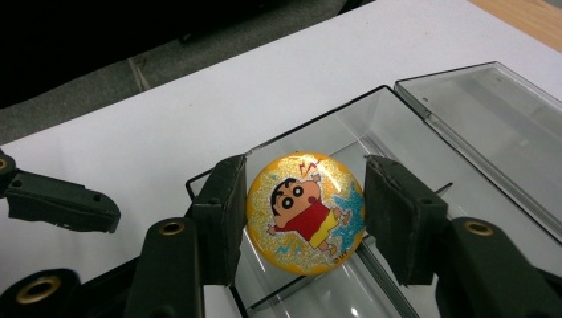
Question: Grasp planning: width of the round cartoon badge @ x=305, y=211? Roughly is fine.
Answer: 4 cm

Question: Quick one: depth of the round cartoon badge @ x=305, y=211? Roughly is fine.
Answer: 9 cm

